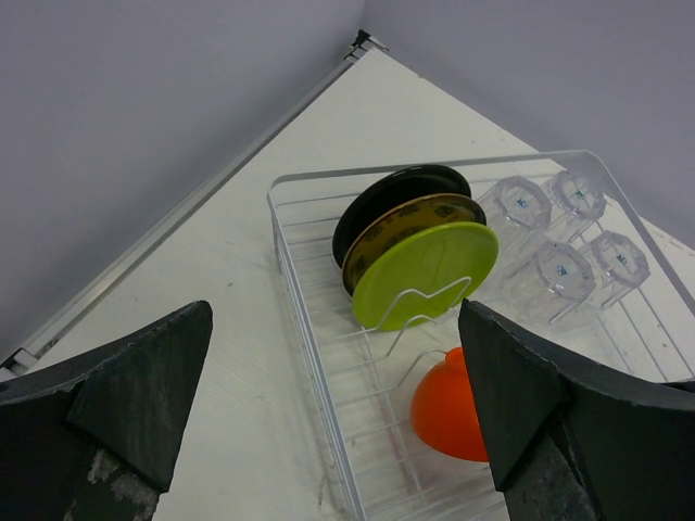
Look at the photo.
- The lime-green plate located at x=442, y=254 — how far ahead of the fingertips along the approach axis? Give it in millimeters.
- About 170 mm.
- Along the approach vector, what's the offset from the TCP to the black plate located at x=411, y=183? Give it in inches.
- About 8.6 in.
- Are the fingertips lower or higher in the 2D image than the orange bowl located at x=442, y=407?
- Higher.
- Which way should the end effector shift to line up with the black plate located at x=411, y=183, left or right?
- Right.
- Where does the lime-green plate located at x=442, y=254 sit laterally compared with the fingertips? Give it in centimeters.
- Right: 8.6 cm.
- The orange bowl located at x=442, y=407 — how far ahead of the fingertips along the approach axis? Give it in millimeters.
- About 52 mm.
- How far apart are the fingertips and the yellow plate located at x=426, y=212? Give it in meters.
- About 0.233 m.
